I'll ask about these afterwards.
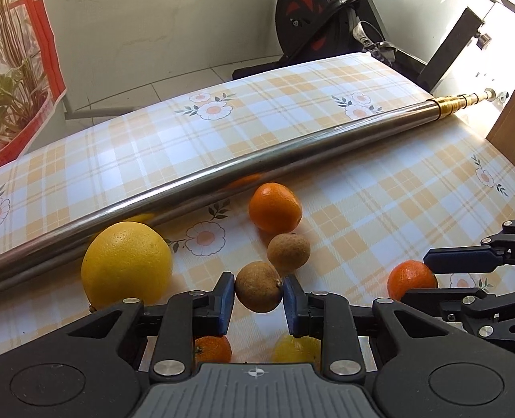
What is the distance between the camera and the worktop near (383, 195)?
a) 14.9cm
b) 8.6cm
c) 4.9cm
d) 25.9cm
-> d
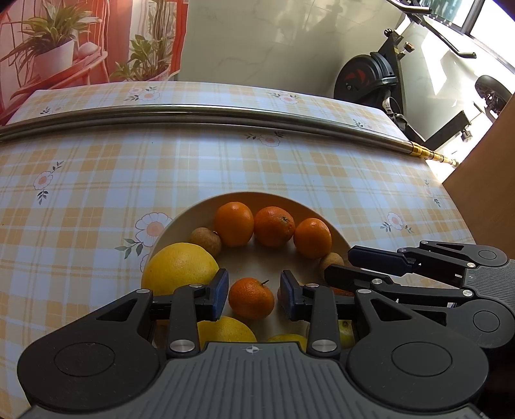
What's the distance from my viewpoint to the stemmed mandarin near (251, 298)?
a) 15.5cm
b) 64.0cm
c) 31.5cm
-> a
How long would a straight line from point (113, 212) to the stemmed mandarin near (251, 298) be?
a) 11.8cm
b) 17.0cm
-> b
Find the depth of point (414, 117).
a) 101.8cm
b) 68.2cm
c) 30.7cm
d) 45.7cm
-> a
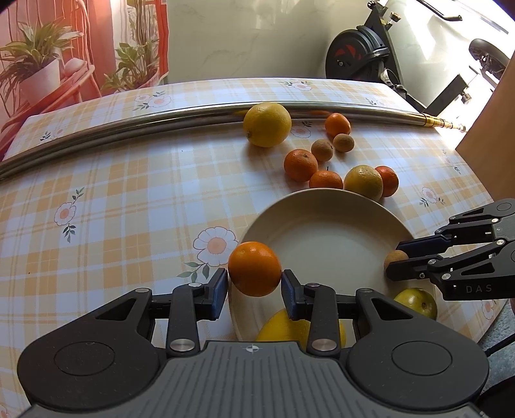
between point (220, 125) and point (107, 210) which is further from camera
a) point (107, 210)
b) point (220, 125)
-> b
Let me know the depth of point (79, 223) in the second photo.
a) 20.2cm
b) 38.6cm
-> a
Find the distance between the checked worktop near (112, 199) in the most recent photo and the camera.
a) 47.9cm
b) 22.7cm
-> b
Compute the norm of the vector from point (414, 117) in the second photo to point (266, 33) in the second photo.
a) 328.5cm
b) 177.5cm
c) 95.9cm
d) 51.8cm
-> c
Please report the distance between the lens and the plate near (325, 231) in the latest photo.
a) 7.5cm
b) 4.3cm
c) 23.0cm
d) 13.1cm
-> c
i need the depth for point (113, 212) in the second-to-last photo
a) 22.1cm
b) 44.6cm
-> a
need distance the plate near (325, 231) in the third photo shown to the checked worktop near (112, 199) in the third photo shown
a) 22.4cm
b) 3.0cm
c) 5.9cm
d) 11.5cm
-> a
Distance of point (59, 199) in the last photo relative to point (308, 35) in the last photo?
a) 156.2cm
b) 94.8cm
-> a
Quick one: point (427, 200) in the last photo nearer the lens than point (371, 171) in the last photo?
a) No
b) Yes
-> a
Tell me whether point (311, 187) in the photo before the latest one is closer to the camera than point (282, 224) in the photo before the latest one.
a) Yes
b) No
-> b
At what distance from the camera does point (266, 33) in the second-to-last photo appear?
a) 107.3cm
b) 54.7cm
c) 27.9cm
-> a
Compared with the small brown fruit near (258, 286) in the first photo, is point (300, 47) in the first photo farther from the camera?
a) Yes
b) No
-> a
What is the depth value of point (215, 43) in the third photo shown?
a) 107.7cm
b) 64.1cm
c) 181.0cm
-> a
